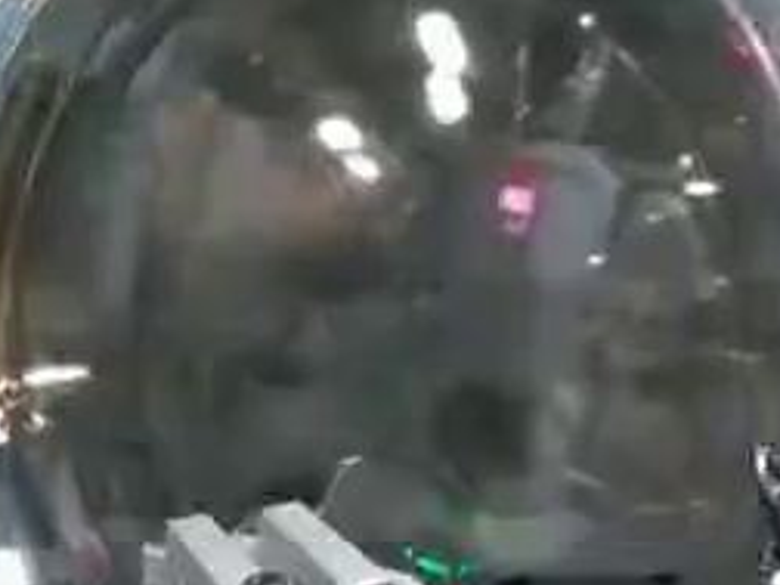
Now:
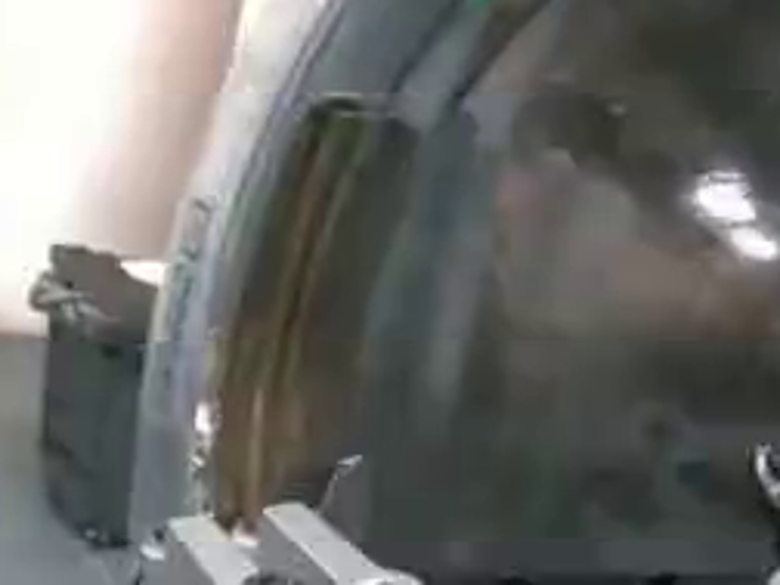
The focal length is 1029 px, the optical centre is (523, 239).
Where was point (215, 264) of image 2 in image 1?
out of view
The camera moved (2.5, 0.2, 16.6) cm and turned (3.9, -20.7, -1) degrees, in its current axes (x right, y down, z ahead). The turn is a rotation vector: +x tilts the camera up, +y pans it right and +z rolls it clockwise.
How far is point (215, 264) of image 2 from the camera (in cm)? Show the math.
Same point in image 1: out of view, so can't triangulate
Estimated depth: about 37.7 cm
